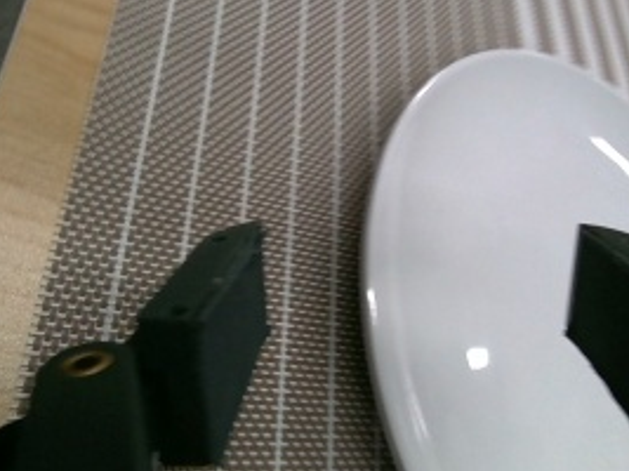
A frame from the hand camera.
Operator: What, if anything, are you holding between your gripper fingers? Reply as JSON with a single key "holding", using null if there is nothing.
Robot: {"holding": null}
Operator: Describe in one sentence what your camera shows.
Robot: A shiny white plate sits on a woven brown-and-white striped placemat on a light wooden surface, with my black gripper fingers at the bottom left and right edge.
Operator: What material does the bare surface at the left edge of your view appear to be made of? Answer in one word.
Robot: Wood
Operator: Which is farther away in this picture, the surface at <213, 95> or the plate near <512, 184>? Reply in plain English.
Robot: The plate near <512, 184> is the farther one.
